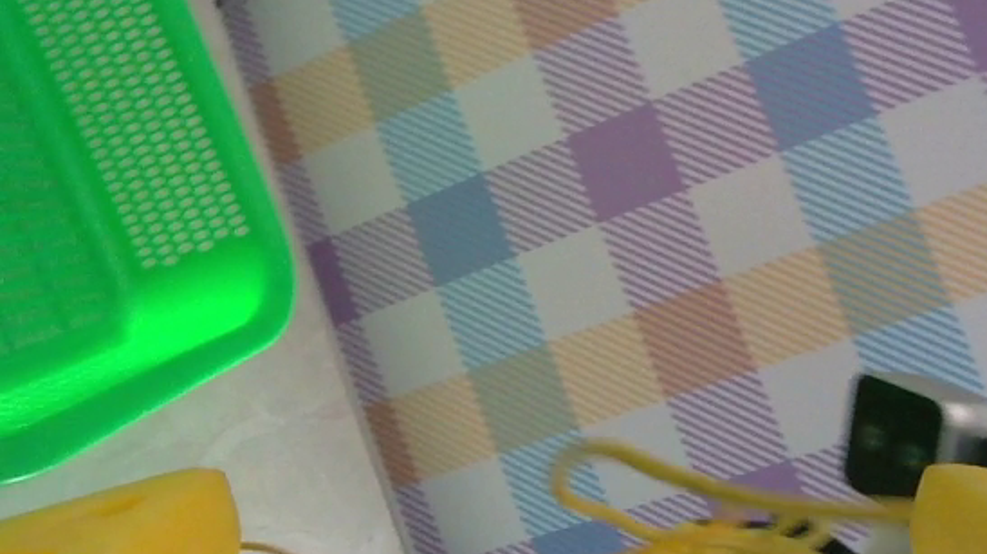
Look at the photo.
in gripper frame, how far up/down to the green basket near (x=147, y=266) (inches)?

5 in down

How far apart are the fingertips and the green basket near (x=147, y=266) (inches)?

17 in

